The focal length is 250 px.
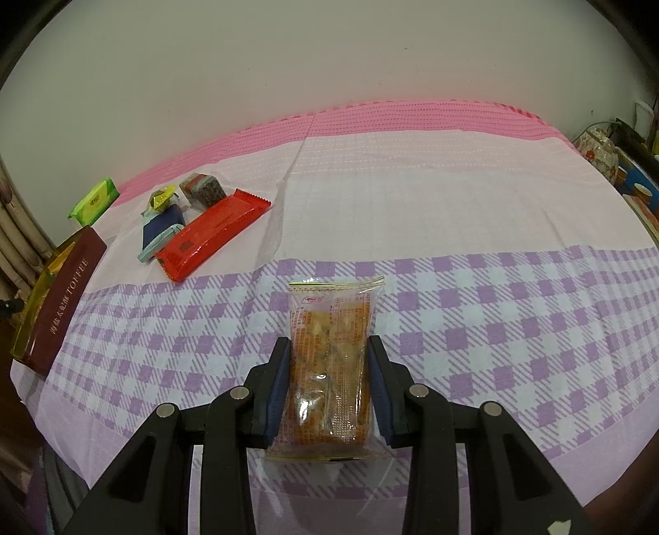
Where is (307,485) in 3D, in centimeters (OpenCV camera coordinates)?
(-0.9, 9.3, 8.6)

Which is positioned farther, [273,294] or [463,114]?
[463,114]

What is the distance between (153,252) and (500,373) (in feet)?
0.989

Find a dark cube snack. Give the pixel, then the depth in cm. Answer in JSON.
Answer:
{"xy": [204, 189], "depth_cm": 22.7}

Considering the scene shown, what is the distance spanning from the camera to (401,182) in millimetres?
217

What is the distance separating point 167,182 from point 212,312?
0.352m

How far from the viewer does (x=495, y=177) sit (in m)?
0.205

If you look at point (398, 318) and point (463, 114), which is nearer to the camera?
point (398, 318)

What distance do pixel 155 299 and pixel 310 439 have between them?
0.173 meters

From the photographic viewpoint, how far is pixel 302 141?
1.060 ft

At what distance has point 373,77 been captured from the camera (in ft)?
1.171

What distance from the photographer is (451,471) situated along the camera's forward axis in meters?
0.043

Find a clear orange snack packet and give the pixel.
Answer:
(330, 362)

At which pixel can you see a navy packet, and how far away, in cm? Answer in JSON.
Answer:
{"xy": [159, 231], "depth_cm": 22.6}

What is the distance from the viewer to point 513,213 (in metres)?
0.170

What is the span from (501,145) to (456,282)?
267 mm

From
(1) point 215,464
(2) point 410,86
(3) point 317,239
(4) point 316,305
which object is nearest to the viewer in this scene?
(1) point 215,464

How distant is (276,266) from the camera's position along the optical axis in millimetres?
170

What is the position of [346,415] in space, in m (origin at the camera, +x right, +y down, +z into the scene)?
(0.008, 0.059, 0.098)

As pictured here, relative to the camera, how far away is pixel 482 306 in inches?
5.01

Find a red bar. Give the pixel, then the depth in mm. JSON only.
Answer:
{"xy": [212, 235], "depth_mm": 200}
